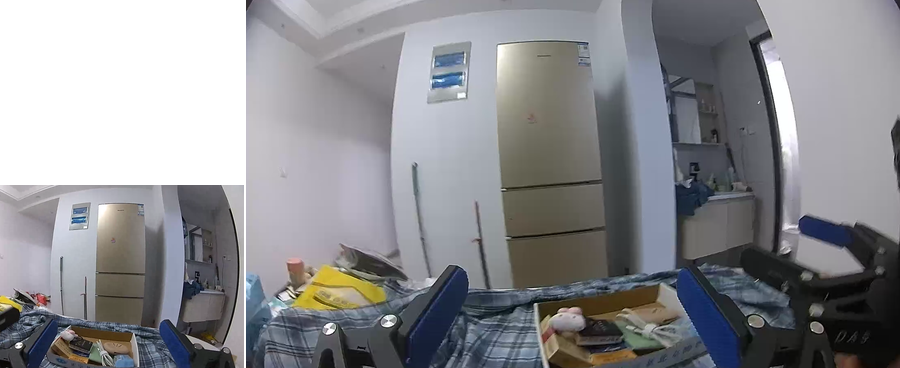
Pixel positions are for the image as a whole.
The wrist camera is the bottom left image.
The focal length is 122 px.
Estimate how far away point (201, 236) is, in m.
1.447
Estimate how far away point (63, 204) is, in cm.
176.4
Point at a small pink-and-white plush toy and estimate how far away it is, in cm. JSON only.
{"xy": [68, 334], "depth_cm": 30.9}
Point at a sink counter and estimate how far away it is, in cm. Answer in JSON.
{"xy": [204, 304], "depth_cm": 117.8}
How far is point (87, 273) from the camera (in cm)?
181.8
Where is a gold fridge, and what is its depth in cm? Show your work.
Position in the image: (119, 263)
Endpoints: (95, 262), (145, 264)
Size in the image = sqrt((145 - 95)^2 + (264 - 262)^2) = 50 px
Actual size: about 52.1 cm
Distance from the camera = focal length * actual size / size in the image = 122 * 52.1 / 50 = 127.1 cm
